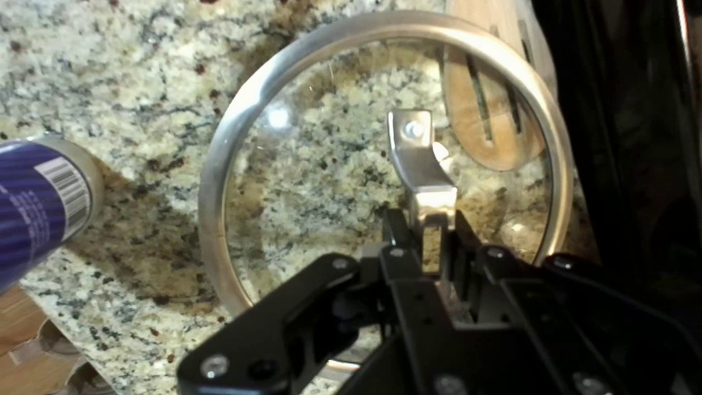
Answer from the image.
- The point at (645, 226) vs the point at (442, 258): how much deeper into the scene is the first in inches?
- ~1.8 inches.
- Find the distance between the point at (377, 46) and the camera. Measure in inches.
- ~7.2 inches.
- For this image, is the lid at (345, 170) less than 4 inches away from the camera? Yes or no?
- No.
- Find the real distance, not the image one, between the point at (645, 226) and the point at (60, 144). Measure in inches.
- ~10.7 inches.
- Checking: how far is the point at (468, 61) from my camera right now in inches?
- ~7.3 inches.
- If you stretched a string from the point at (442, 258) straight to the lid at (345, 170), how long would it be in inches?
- ~2.6 inches.
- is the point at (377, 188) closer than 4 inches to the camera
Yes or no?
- No.
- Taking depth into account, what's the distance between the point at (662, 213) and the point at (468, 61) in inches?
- ~4.5 inches.
